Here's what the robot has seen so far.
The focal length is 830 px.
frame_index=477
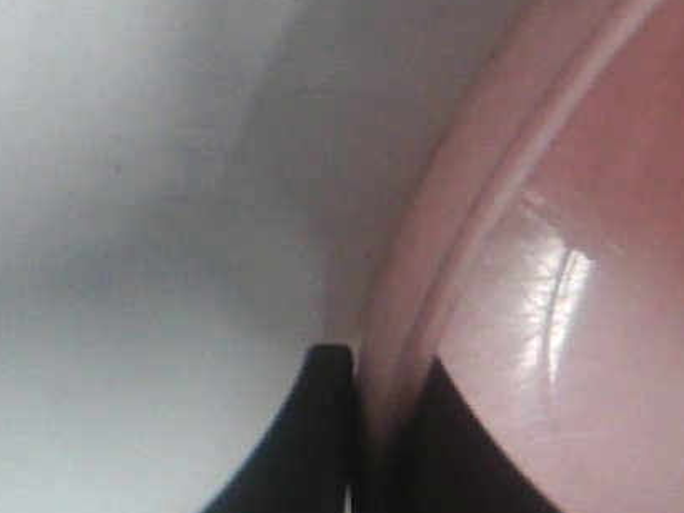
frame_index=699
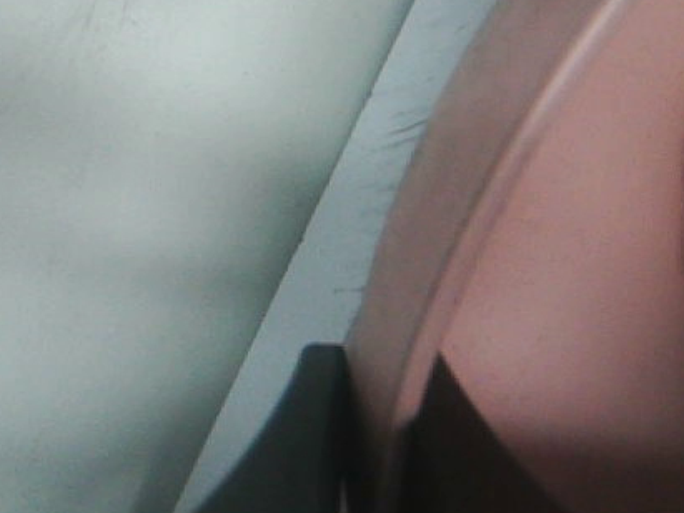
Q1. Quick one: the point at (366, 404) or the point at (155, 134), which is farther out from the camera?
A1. The point at (155, 134).

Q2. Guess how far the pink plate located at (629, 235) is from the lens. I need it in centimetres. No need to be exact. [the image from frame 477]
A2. ~14 cm.

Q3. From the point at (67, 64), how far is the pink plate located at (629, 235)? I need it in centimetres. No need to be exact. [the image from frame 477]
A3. ~9 cm.

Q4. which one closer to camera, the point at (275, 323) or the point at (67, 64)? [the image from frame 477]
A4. The point at (67, 64).

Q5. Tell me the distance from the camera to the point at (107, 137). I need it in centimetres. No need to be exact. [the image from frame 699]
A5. ~17 cm.

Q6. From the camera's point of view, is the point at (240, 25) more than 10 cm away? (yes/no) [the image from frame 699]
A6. Yes.

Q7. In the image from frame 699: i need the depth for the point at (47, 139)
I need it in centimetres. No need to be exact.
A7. ~16 cm.

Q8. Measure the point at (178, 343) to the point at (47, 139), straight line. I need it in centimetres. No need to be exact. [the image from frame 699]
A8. ~6 cm.

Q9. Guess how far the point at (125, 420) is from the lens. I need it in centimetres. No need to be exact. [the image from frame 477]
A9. ~13 cm.

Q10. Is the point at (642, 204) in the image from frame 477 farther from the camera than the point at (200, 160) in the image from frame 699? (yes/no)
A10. No.

